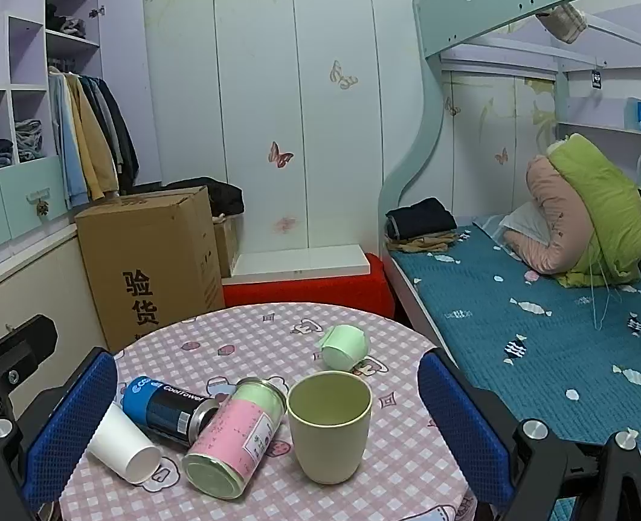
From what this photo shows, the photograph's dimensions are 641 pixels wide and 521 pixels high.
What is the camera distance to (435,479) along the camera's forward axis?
1.096 ft

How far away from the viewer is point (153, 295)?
1.245m

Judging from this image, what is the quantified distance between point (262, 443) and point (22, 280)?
0.977 meters

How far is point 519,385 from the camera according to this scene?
82.6 cm

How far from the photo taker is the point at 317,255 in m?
1.874

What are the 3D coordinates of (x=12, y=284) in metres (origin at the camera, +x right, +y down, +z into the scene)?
(-0.881, 0.082, 0.807)

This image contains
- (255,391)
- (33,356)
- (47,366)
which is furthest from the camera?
(47,366)

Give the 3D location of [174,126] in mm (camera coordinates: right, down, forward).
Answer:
(-731, -686, 1711)

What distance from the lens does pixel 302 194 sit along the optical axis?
1.893 metres

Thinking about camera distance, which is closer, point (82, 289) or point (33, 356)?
point (33, 356)

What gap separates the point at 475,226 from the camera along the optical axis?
1.975 m

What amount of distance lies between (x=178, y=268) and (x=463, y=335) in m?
0.958

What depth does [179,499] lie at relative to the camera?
31.3 centimetres

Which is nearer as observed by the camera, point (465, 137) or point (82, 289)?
point (82, 289)

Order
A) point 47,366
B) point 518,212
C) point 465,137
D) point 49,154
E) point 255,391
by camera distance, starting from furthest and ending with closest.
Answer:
point 465,137, point 518,212, point 49,154, point 47,366, point 255,391

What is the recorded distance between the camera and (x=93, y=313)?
1247 mm

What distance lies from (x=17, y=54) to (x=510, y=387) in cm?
208.0

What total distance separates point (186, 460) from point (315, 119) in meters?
1.709

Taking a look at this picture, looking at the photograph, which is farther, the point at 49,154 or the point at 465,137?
the point at 465,137

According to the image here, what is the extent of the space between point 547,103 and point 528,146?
12.21 inches

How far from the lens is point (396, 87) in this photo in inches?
68.08

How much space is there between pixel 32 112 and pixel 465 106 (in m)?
2.056

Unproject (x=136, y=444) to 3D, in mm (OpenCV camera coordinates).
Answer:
(-184, 197, 322)
